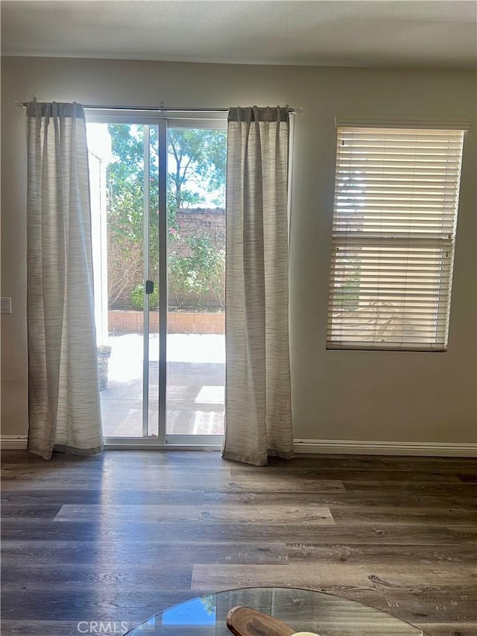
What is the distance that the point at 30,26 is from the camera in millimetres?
2387

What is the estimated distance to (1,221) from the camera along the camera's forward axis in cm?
285

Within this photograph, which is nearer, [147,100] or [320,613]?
[320,613]

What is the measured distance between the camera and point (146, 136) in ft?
9.30

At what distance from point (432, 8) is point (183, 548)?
2.92 metres

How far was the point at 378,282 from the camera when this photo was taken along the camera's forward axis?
115 inches

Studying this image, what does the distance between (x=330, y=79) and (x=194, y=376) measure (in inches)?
86.8

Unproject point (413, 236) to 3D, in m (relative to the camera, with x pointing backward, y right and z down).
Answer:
(-2.89, 1.19, -0.55)

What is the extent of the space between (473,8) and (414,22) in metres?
0.28

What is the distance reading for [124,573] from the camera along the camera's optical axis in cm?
183

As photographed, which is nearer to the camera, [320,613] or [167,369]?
[320,613]

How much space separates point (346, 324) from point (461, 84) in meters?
1.74

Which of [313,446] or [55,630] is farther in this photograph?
[313,446]

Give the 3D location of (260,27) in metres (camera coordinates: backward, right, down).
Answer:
(-2.35, 0.12, -1.61)

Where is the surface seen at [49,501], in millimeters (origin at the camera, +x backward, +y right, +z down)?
(-2359, -1051, 1020)

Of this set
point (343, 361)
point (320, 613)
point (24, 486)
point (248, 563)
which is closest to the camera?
point (320, 613)

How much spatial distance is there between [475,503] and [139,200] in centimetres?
280

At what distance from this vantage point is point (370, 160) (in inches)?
111

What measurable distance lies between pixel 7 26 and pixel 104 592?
115 inches

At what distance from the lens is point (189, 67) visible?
108 inches

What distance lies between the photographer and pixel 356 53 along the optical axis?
2.61m

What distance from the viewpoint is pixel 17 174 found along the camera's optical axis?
282 centimetres

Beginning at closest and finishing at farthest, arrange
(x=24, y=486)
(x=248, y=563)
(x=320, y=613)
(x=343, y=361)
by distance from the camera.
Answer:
(x=320, y=613), (x=248, y=563), (x=24, y=486), (x=343, y=361)
